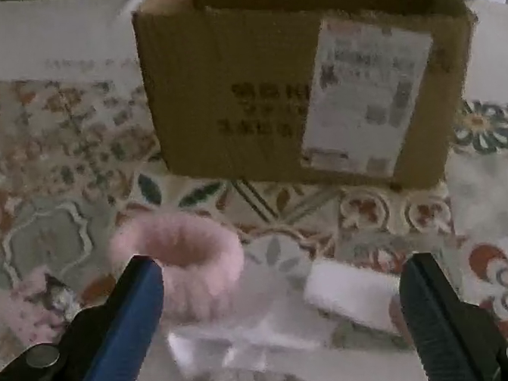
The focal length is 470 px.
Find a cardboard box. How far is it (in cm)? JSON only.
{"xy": [283, 64], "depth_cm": 31.3}
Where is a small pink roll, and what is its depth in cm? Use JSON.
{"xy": [199, 254], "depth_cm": 28.3}
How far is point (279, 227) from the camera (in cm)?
35.1
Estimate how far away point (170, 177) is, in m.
0.397
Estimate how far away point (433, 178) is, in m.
0.366
